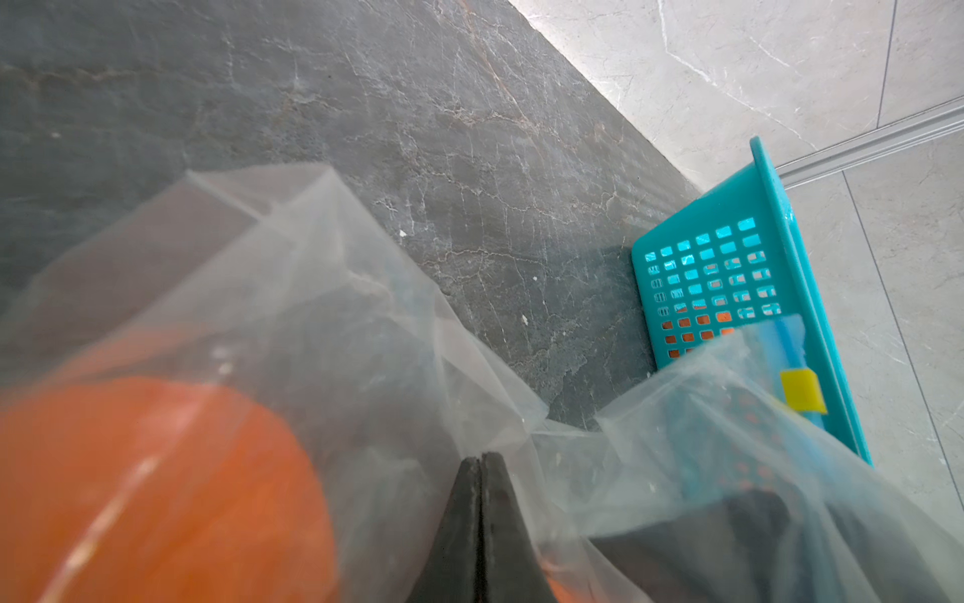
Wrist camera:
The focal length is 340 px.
To get my fingers lined up with the teal basket near x=709, y=282, which way and how far do I move sideways?

right by 6.3 inches

Project the fingertip-to-teal basket near x=709, y=282 vector onto the approach axis: how long is it?

6.0 inches

